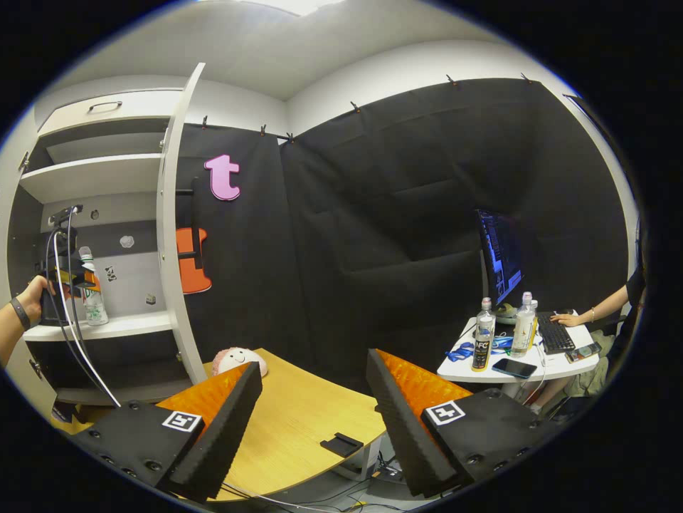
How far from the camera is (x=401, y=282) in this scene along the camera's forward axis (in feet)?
3.30

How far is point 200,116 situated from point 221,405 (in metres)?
1.78

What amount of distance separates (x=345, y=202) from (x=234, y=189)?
1.762ft

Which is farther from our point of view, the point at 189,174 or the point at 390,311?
the point at 390,311

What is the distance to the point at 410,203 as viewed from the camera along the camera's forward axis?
3.065 feet

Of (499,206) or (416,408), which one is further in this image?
(499,206)

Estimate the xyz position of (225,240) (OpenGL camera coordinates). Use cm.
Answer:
(-50.5, 8.3, -90.2)

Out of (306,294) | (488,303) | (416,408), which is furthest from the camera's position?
(306,294)

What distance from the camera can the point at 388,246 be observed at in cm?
102.2

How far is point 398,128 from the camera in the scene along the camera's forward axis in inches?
35.72

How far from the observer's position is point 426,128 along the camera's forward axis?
0.85m

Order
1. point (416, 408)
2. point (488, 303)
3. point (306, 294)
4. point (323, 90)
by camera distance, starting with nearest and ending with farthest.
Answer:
point (416, 408) < point (488, 303) < point (306, 294) < point (323, 90)

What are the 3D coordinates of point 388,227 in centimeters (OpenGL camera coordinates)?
(21.5, 14.6, -100.4)

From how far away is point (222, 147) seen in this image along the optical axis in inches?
35.15

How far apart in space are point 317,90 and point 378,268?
5.848ft

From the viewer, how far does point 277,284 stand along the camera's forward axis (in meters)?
1.09

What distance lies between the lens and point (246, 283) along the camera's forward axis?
97.6cm

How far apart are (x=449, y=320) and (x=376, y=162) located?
87.7 centimetres

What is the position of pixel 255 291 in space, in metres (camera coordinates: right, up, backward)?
(-0.402, -0.186, -1.009)

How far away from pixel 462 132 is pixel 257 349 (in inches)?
59.87

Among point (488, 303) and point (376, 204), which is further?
point (376, 204)

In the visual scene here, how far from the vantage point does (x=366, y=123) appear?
38.46 inches

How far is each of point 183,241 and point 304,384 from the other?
0.78 m
